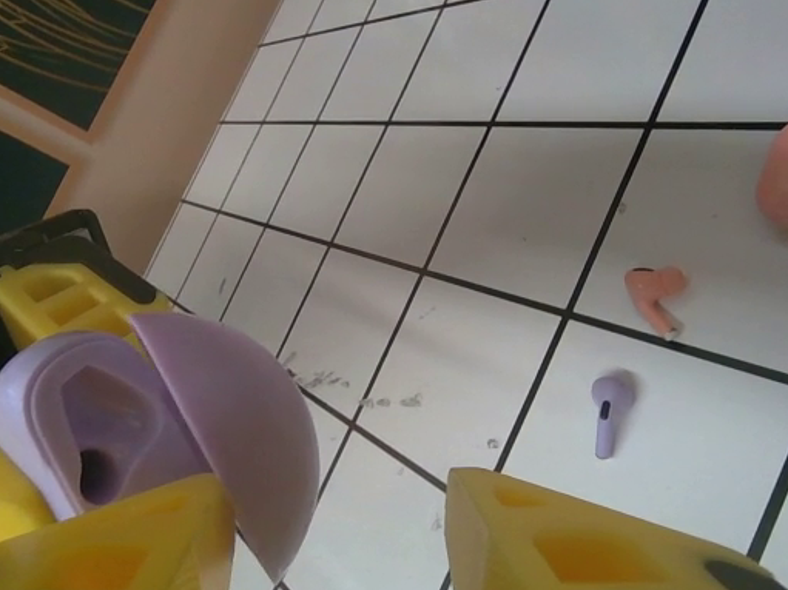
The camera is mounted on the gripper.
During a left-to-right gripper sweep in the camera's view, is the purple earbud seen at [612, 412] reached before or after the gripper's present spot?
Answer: after
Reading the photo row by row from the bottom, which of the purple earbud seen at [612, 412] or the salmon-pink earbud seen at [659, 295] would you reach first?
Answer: the purple earbud
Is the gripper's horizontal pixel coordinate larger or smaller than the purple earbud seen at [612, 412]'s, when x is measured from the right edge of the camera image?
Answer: larger
